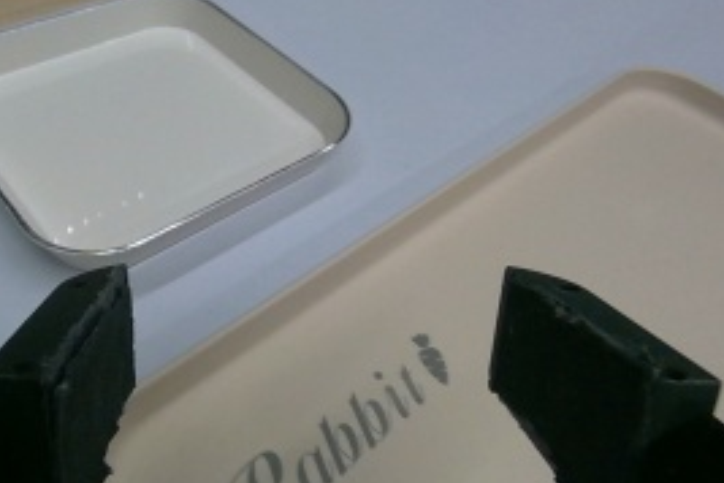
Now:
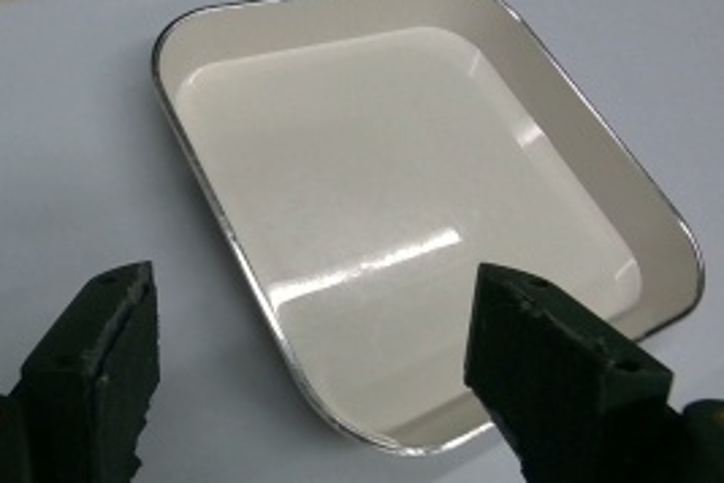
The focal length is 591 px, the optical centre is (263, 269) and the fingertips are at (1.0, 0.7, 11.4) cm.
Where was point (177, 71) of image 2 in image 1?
out of view
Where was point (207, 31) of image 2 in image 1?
out of view
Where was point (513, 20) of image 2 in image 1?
[205, 4]
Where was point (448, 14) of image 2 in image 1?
[164, 15]
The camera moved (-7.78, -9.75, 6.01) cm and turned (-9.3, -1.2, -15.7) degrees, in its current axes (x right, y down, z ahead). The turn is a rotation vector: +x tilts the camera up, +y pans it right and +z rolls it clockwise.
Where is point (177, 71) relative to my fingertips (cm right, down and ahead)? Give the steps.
Same point in image 1: out of view, so can't triangulate
Depth ≈ 20.3 cm
Right of the camera = (x - centre x) · depth / focal length = (177 - 263) · 20.3 / 591 = -3.0 cm
Down from the camera = (y - centre y) · depth / focal length = (71 - 269) · 20.3 / 591 = -6.8 cm
From the fingertips = (right, down, depth) - fingertips = (-3.0, -6.8, 20.3) - (1.0, 0.7, 11.4) = (-4.0, -7.5, 8.9) cm
Would closing now pinch that exact spot? no
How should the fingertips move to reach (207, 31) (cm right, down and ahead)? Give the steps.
Same point in image 1: out of view, so can't triangulate
Depth ≈ 20.5 cm
Right of the camera = (x - centre x) · depth / focal length = (207 - 263) · 20.5 / 591 = -1.9 cm
Down from the camera = (y - centre y) · depth / focal length = (31 - 269) · 20.5 / 591 = -8.3 cm
From the fingertips = (right, down, depth) - fingertips = (-1.9, -8.3, 20.5) - (1.0, 0.7, 11.4) = (-2.9, -9.0, 9.1) cm
Would closing now pinch that exact spot? no
